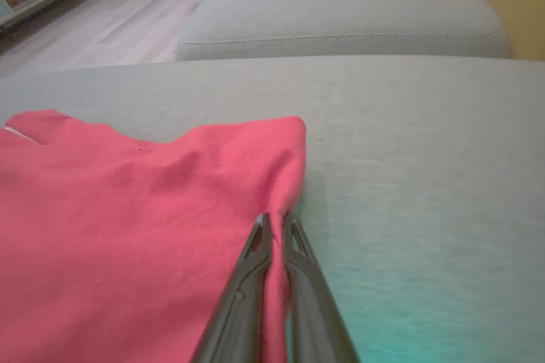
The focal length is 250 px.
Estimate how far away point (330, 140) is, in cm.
15.9
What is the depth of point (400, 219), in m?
0.120
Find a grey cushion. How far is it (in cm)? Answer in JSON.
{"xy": [236, 28], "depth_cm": 39.7}
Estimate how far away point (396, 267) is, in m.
0.107
